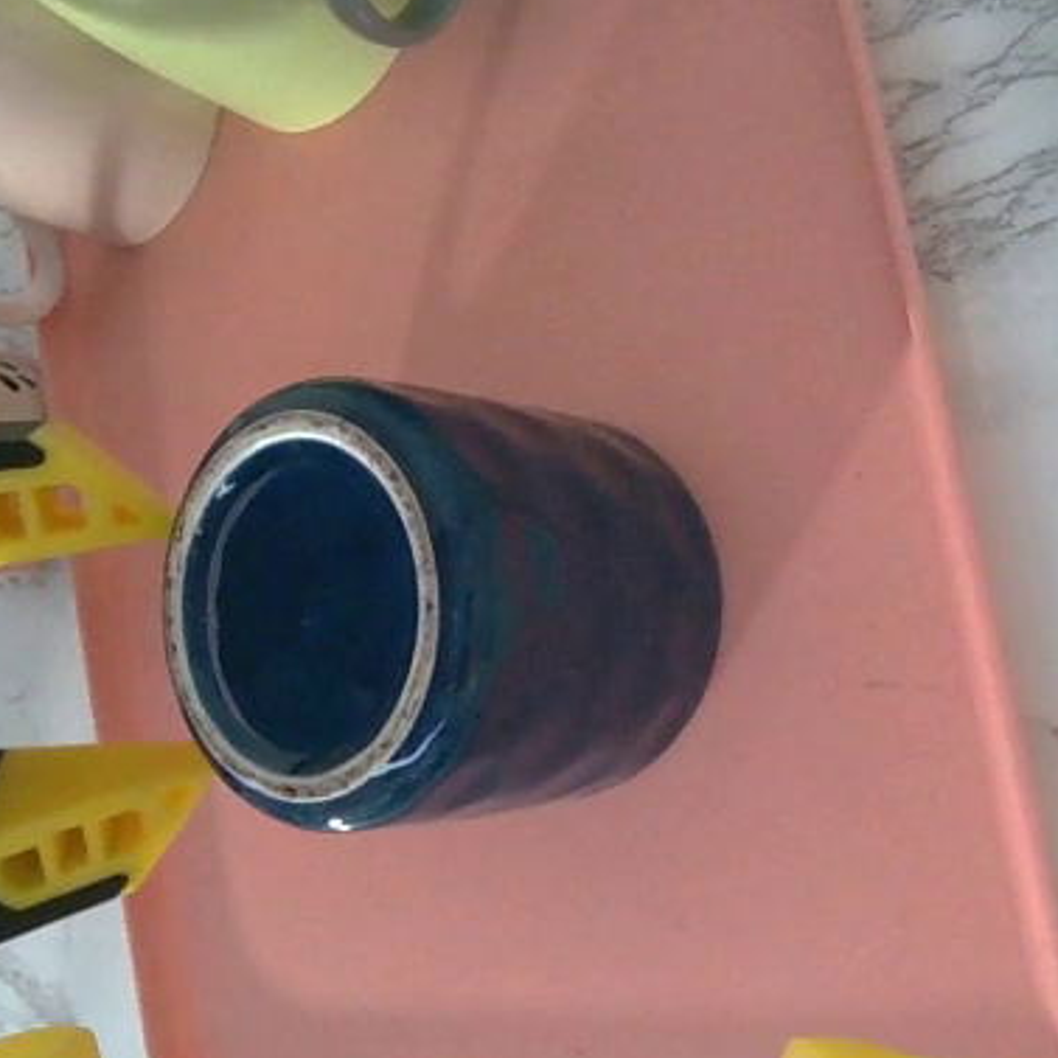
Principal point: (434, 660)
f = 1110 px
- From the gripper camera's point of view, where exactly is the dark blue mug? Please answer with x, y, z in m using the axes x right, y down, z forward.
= (0.002, -0.009, 0.177)
